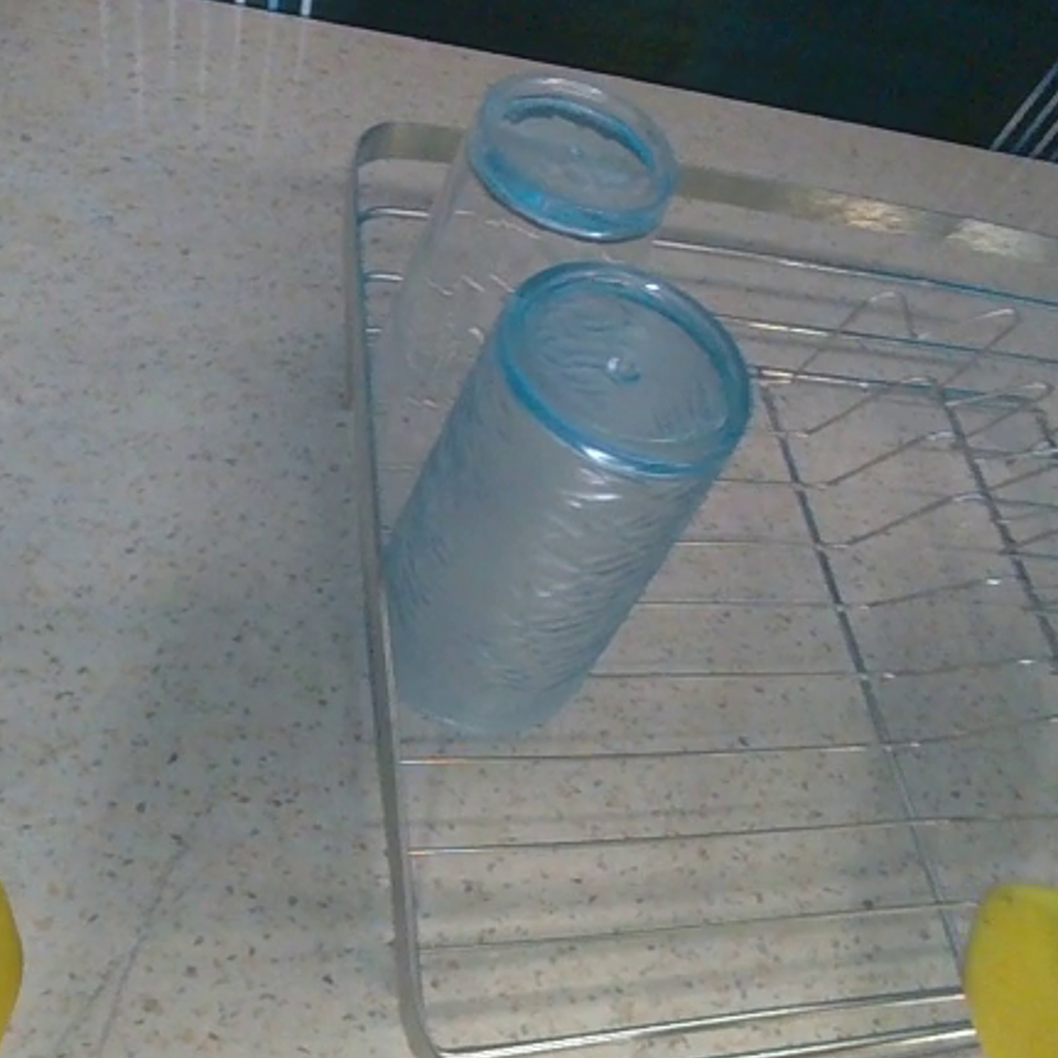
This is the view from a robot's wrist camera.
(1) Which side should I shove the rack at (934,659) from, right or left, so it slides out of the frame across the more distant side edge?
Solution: Right
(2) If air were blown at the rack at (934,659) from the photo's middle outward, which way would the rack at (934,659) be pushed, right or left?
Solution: Right
